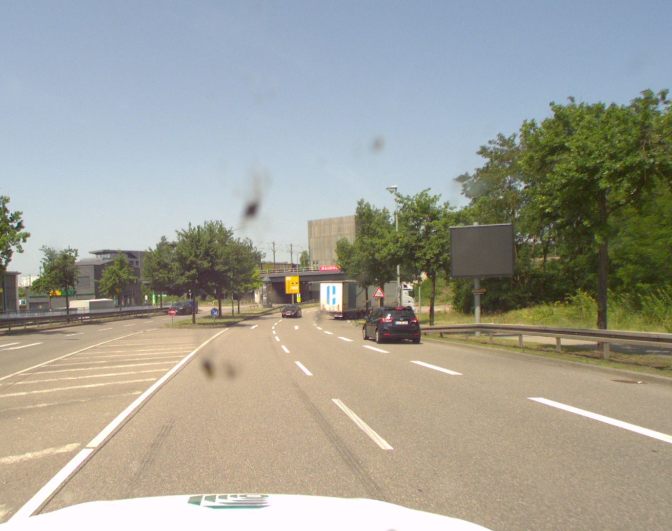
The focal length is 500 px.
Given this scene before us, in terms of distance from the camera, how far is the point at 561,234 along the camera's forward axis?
1585cm

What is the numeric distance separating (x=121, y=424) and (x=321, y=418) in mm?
2729

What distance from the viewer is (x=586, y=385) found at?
1078 centimetres

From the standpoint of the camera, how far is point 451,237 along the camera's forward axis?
22.7m

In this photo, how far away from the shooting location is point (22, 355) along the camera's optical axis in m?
14.0

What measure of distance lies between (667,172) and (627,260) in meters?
15.1

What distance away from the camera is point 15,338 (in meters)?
21.7

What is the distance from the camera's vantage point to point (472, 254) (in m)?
22.8

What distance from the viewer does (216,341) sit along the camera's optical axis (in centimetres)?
2223

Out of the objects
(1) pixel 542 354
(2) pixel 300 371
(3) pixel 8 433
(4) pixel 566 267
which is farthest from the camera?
(4) pixel 566 267

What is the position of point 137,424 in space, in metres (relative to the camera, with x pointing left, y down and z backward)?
(2.61, 2.05, -6.00)

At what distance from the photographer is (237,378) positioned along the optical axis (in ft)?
34.7

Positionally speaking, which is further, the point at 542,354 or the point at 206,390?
the point at 542,354

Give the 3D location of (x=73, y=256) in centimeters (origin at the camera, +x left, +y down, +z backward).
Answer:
(2021, -81, -3497)

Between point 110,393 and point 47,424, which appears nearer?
point 47,424

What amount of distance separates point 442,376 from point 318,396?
3.91 metres

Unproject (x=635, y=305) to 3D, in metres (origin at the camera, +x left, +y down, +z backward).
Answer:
(-13.05, 1.96, -26.36)

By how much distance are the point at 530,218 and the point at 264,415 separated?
12727 mm

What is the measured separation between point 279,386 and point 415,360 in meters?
6.61

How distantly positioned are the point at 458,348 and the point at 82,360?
13252mm

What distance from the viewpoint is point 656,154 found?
14.1m

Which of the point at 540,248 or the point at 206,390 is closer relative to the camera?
the point at 206,390

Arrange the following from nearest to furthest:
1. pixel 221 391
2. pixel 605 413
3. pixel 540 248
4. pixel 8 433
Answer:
pixel 8 433 < pixel 605 413 < pixel 221 391 < pixel 540 248
